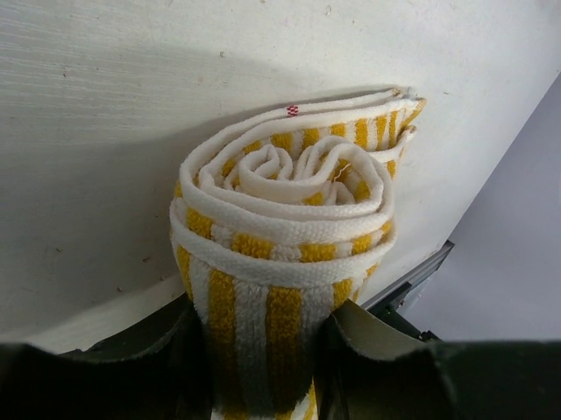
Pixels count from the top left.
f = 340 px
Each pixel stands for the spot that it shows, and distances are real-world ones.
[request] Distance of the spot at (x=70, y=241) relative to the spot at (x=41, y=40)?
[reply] approximately 58 millimeters
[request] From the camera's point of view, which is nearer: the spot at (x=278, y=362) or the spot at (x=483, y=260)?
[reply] the spot at (x=278, y=362)
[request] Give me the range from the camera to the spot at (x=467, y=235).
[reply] approximately 690 millimeters
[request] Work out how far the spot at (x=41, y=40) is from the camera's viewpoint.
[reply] approximately 73 millimeters
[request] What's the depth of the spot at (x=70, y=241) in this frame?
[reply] approximately 106 millimeters
